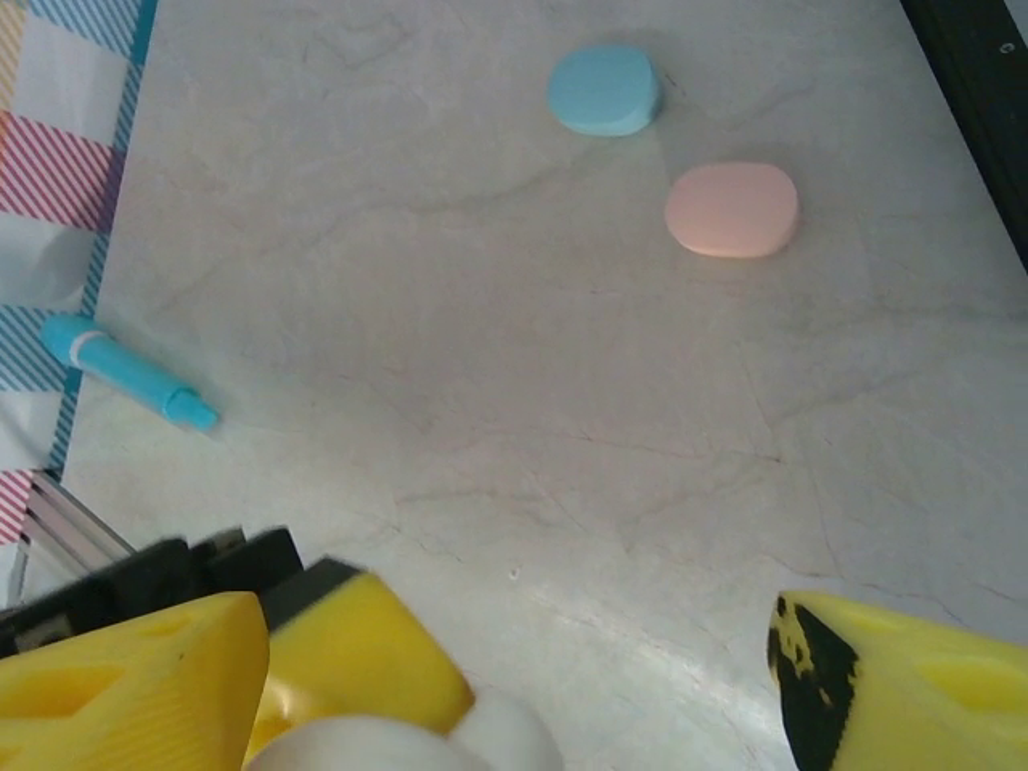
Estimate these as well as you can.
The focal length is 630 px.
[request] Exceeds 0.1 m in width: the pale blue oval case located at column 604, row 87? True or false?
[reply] False
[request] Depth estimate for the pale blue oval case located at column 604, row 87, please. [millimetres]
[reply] 321
